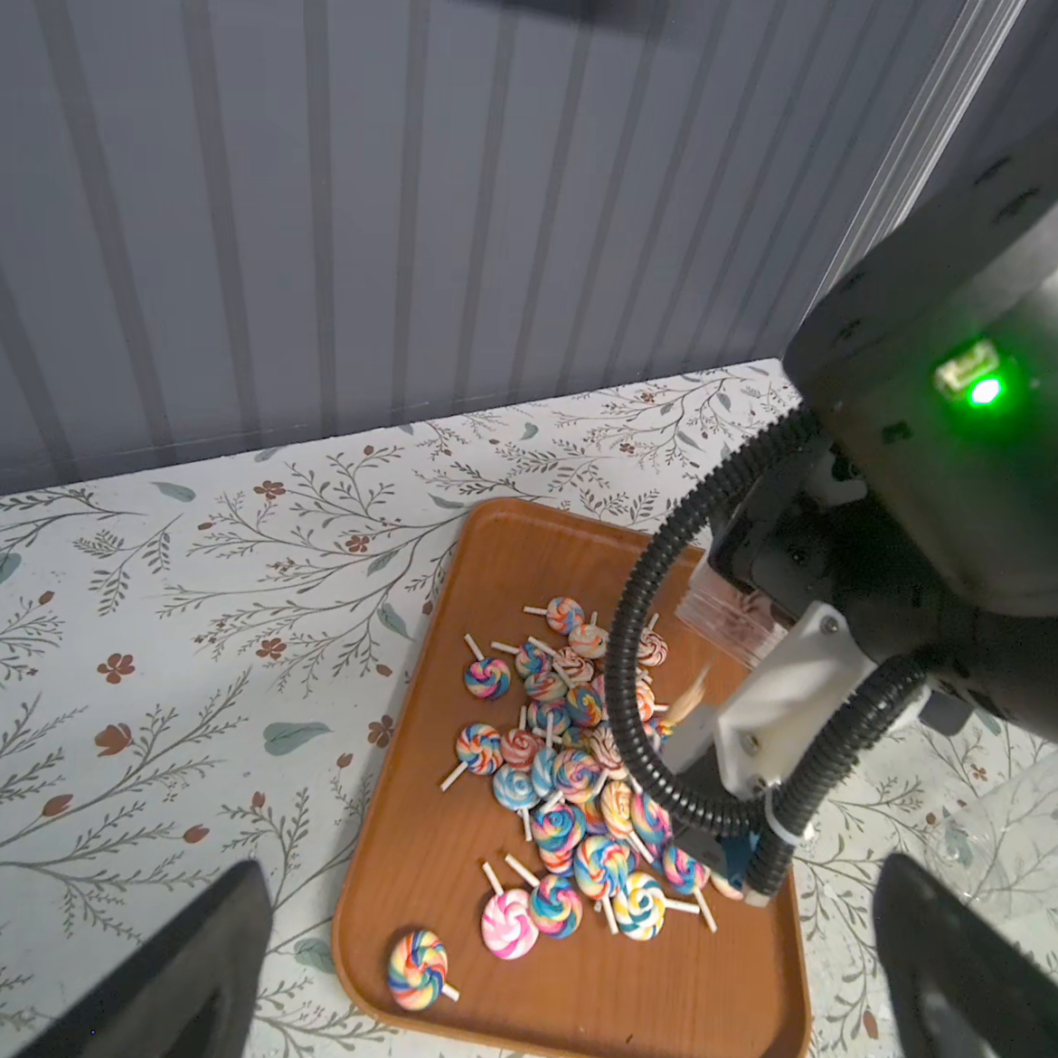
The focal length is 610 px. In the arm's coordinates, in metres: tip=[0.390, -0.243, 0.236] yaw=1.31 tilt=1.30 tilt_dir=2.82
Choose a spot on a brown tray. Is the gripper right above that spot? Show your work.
Brown tray: at (690, 1004)
Where the gripper would land: below the image
Gap right in the image ≈ 0.110 m
Gap up in the image ≈ 0.034 m
Image right, in the arm's axes = (cos(yaw), sin(yaw)) = (cos(1.31), sin(1.31)) = (0.258, 0.966)
Image up, in the arm's axes = (-sin(yaw), cos(yaw)) = (-0.966, 0.258)
Move = gap right * image right + gap up * image up = 0.110 * (0.258, 0.966) + 0.034 * (-0.966, 0.258) = (-0.004, 0.115) m
Target = tip + move = (0.390, -0.243) + (-0.004, 0.115) = (0.386, -0.128) m
Length of the move = sqrt((-0.004)^2 + 0.115^2) = 0.115 m
Lined up (within 0.02 m)? 0.115 >= 0.02, so no
